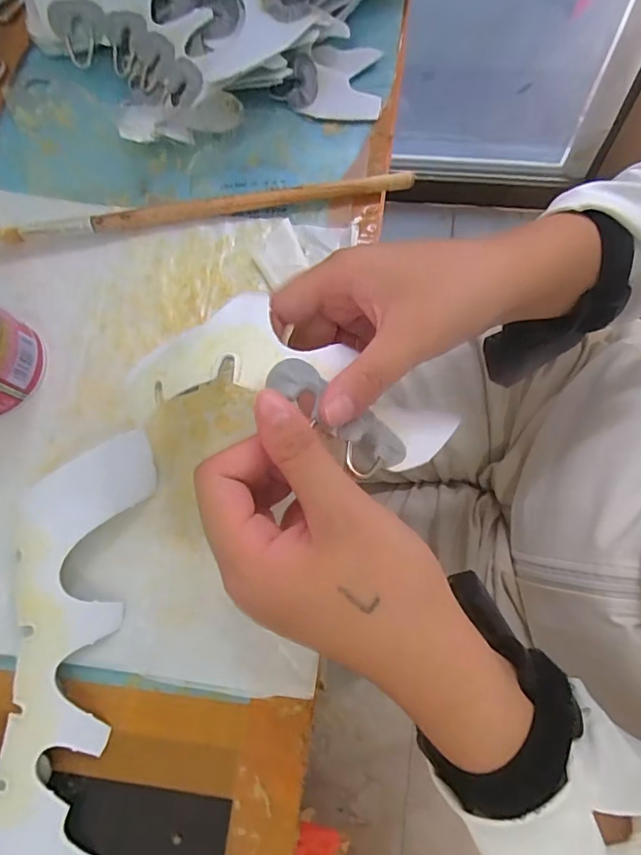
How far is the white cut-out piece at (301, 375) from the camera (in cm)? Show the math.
Opposite edges: (150, 352), (455, 432)
Actual size ≈ 14.3 cm
Size in pixels = √((455 − 150)² + (432 − 352)²) = 315 px
Focal length ≈ 500 px
Depth = focal length × actual size / size in pixels = 500 × 14.3 / 315 = 22.7 cm
